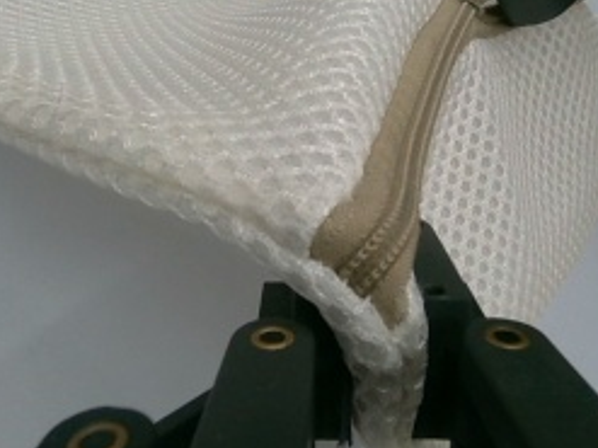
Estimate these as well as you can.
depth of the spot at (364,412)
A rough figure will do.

Around 3 in.

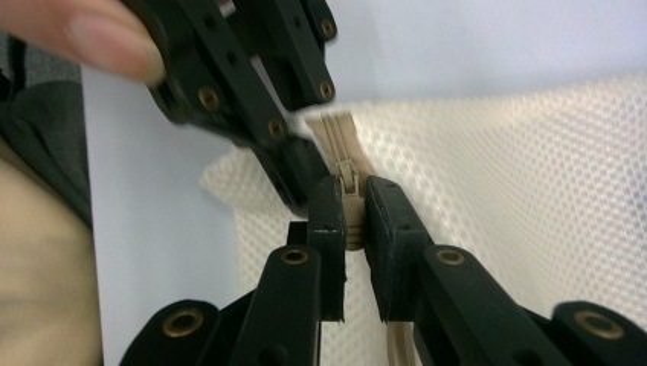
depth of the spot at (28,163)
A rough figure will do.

Around 9 in.

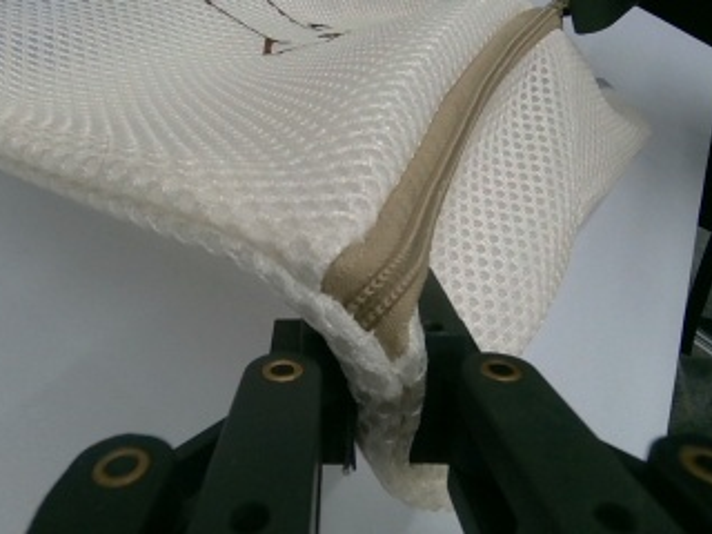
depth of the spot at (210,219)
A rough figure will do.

Around 3 in.

